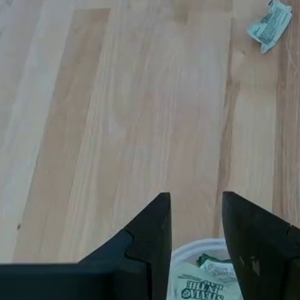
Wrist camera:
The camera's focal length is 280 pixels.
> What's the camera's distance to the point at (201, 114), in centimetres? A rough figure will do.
27cm from the camera.
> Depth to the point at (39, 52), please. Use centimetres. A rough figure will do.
34cm or so.
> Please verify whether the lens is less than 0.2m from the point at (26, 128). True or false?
false
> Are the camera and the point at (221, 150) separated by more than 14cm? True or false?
true
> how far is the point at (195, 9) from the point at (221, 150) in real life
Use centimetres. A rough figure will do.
Best guess: 16cm.
